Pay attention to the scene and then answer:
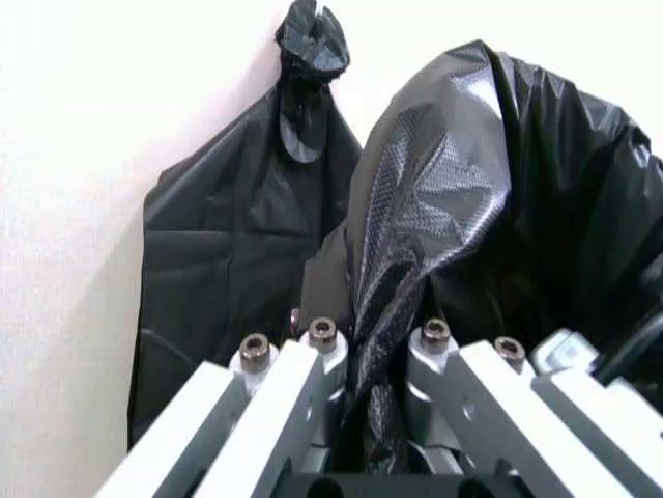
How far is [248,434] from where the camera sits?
6.5cm

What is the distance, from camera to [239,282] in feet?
1.116

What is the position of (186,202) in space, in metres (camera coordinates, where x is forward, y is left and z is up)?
(0.285, 0.121, 0.032)

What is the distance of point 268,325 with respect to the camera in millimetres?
367

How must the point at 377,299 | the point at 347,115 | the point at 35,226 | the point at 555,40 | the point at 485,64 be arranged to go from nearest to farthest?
1. the point at 377,299
2. the point at 485,64
3. the point at 35,226
4. the point at 347,115
5. the point at 555,40

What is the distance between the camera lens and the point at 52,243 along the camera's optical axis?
11.19 inches

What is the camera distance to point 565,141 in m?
0.164

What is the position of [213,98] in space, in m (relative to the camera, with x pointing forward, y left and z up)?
(0.328, 0.113, 0.114)

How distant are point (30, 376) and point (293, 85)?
30.7 centimetres

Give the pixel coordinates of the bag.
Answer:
[467, 208]

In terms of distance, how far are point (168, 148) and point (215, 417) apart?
0.954 feet

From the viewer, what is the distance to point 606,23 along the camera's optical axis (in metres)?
0.597

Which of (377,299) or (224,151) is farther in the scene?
(224,151)

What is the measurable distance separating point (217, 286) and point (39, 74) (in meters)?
0.190

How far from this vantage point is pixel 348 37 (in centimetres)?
38.4

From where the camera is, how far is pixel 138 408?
0.896 feet

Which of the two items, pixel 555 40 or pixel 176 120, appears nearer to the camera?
pixel 176 120
